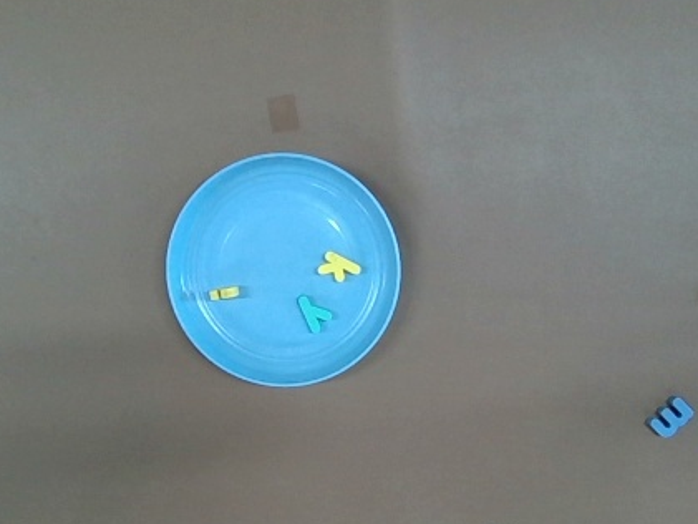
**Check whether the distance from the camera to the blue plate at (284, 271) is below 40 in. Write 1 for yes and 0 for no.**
1

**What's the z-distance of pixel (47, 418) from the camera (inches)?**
Around 22.3 in.

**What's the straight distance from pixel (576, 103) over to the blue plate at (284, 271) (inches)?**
Around 11.4 in.

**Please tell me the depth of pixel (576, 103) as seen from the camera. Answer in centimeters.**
Around 56.2 cm.

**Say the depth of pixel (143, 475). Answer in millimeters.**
Around 573 mm.

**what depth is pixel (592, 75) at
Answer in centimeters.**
Around 56.0 cm.

